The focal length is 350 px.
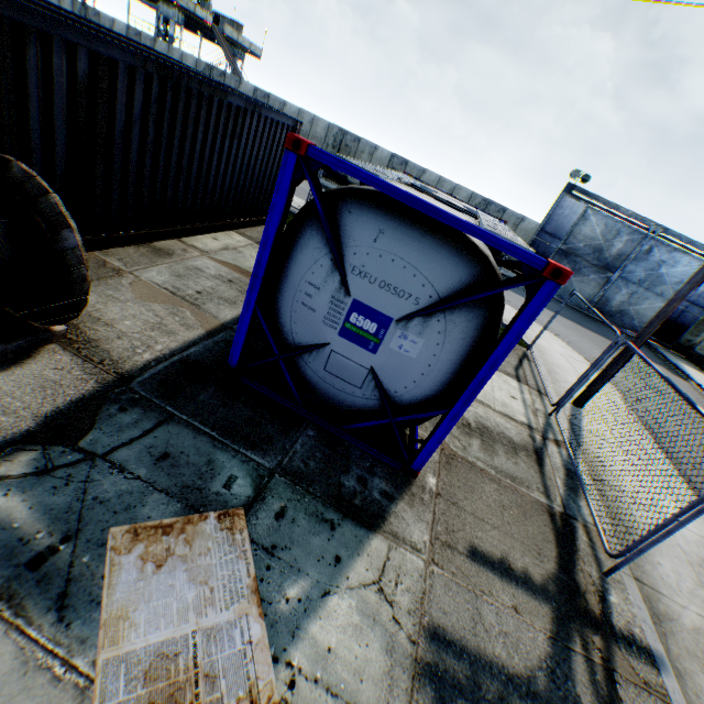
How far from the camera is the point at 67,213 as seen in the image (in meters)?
3.44

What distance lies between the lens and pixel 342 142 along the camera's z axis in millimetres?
24719

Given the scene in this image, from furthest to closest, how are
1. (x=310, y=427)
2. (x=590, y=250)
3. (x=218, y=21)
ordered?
1. (x=218, y=21)
2. (x=590, y=250)
3. (x=310, y=427)

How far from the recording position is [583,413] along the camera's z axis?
28.7 ft

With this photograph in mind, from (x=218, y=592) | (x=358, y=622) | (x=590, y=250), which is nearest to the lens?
(x=218, y=592)

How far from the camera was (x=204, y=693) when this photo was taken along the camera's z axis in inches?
90.4

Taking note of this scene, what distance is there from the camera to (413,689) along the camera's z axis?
109 inches

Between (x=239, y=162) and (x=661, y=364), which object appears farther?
(x=661, y=364)

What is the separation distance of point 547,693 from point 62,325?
6.15 meters

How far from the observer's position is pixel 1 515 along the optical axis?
8.63ft

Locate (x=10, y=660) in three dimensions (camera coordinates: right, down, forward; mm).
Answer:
(-2030, 1834, 2092)

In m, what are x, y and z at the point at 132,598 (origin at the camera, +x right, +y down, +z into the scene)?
(-1.58, 1.78, 2.54)

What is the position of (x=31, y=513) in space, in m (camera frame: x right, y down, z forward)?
(-2.47, 1.24, 2.71)

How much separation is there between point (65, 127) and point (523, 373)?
10.2 meters

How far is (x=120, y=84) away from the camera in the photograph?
5.12 m

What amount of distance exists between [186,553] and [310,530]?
3.69 feet

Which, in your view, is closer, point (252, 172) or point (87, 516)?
point (87, 516)

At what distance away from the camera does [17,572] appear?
7.91ft

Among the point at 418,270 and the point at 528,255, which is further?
the point at 418,270

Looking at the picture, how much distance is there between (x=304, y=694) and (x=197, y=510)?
162 centimetres

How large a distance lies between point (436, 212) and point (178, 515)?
3.61 meters

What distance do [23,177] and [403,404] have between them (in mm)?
4566

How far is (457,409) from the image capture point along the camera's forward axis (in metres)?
4.04
